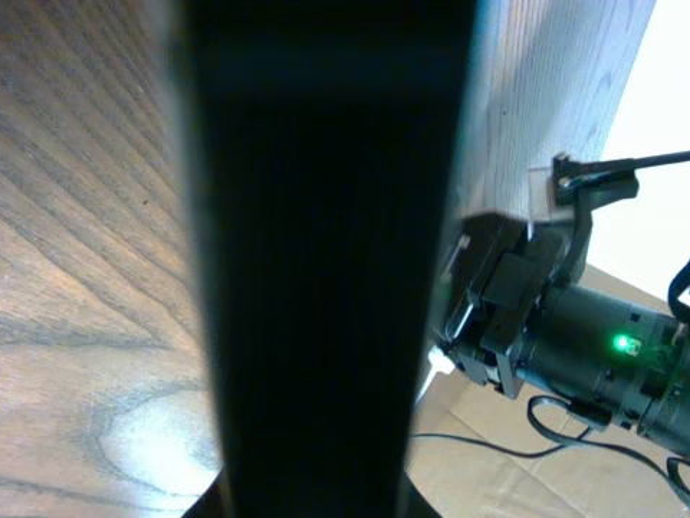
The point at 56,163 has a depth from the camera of 11.9 centimeters.
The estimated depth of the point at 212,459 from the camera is 28.0 centimeters.
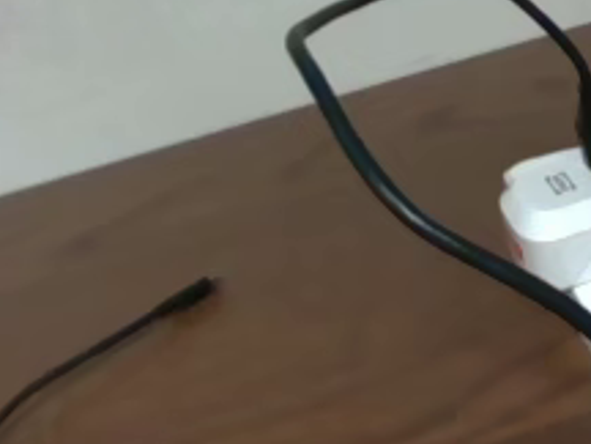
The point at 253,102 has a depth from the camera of 62.7 centimeters.
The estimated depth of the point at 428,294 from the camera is 40.3 centimeters.
